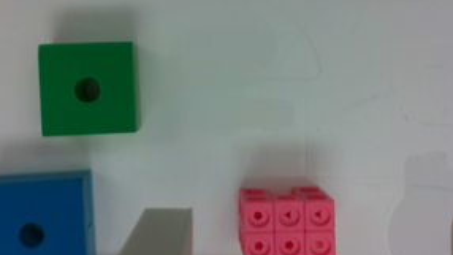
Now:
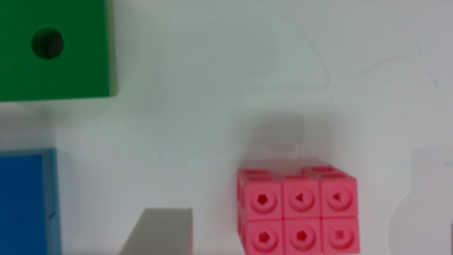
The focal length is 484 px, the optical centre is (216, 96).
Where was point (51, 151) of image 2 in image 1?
[88, 173]
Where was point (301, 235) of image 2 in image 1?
[289, 244]
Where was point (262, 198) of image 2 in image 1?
[257, 215]
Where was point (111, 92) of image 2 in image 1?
[137, 127]
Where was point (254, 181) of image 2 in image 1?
[251, 201]
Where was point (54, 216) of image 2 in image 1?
[91, 225]
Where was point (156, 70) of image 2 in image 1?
[172, 106]
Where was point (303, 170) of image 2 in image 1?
[293, 190]
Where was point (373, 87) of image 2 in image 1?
[352, 121]
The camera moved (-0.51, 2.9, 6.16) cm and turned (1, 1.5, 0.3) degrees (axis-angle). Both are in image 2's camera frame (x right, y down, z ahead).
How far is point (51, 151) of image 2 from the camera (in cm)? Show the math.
Same point in image 1: (88, 173)
Lens distortion: small
Corrected for the turn = (88, 173) rotated by (-1, -1.5, -0.3) degrees = (74, 183)
Shift in y = 183 - 151 = 32 px
Pixels from centre = 183 - 96 = 87 px
Depth = (focal length * move down - pixels from centre * move ahead) / shift = (484 * 2.9 - 87 * 6.16) / 32 = (1403.6 - 535.92) / 32 = 867.68 / 32 = 27.1 cm
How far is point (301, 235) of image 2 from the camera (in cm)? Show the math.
Same point in image 1: (289, 244)
Lens distortion: small
Corrected for the turn = (289, 244) rotated by (-1, -1.5, -0.3) degrees = (277, 252)
Shift in x = 277 - 301 = -24 px
Pixels from centre = 277 - 216 = 61 px
Depth = (focal length * move right - pixels from centre * move ahead) / shift = (484 * (-0.51) - 61 * 6.16) / (-24) = (-246.84 - 375.76) / (-24) = -622.6 / (-24) = 25.9 cm
